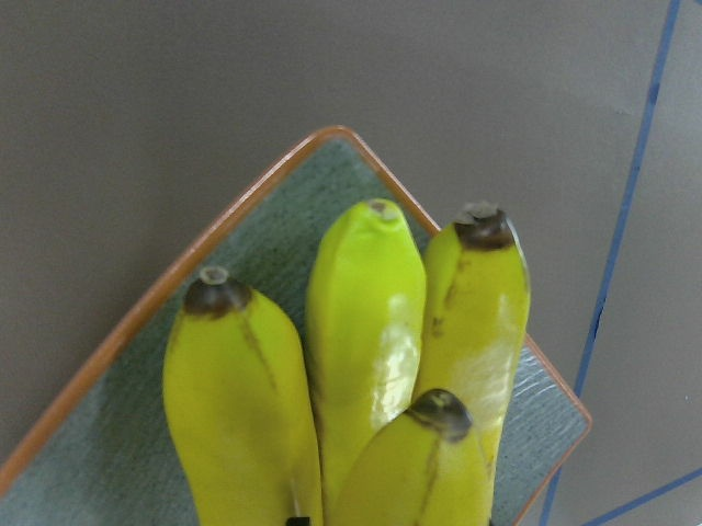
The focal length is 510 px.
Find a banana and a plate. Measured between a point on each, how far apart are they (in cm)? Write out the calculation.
Banana: pixel (235, 380), depth ≈ 12.0 cm
Plate: pixel (95, 462), depth ≈ 15.0 cm
Difference in the image plane ≈ 5.7 cm
Depth difference = 15.0 - 12.0 = 3.0 cm
Straight-line distance = √(difference in the image plane² + depth difference²) = √(5.7² + 3.0²) = 6.4 cm
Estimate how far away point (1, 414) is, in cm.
16.8
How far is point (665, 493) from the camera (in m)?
0.50
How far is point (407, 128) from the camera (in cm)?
22.5
